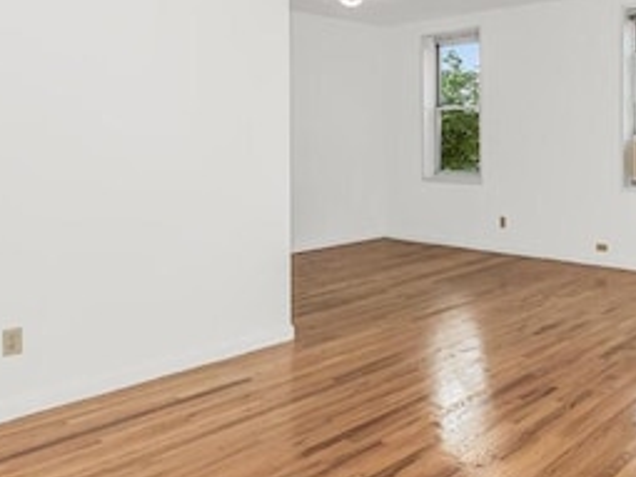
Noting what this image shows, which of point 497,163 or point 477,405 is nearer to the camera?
point 477,405

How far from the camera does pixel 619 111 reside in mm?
5347

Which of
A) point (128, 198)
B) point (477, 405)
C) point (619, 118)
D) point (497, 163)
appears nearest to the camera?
point (477, 405)

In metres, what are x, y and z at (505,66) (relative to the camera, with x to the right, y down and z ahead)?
(1.84, -1.70, 6.25)

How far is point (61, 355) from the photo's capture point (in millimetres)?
3462

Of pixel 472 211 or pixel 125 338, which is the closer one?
pixel 125 338

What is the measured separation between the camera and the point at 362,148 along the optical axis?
753cm

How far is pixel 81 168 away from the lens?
341 cm

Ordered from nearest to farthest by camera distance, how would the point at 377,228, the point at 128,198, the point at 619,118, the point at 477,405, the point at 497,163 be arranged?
the point at 477,405, the point at 128,198, the point at 619,118, the point at 497,163, the point at 377,228

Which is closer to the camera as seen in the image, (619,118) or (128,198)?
(128,198)

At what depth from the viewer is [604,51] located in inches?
211

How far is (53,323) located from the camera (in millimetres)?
3424

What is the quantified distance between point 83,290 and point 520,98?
4306 millimetres

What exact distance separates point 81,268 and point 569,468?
2.33m

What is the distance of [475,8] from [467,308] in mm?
3227

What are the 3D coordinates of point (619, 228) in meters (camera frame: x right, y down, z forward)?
(2.64, -0.06, 5.48)

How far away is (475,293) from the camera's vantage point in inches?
197

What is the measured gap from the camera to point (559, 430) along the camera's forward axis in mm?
2638

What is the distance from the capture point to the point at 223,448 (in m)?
2.85

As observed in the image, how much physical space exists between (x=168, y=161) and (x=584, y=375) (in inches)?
92.4

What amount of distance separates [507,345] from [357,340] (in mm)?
869

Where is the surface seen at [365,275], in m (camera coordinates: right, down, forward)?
(0.45, 0.30, 5.84)

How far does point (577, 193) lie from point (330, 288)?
239 cm
